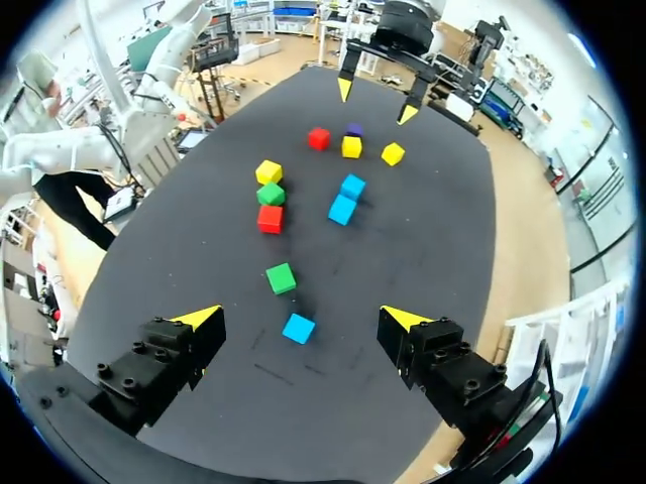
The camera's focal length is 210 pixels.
Prompt: hey which is further back, point [260, 411] or point [378, 148]
Response: point [378, 148]

Prompt: Can you see whether point [276, 63] or point [384, 373] is farther from the camera?
Response: point [276, 63]

Prompt: Which object, point [380, 258] or point [263, 340], has more distance to the camera?
Response: point [380, 258]

Prompt: the depth at point [179, 325], in cm? A rough figure will do. Say it as you would aloud.
Response: seven centimetres

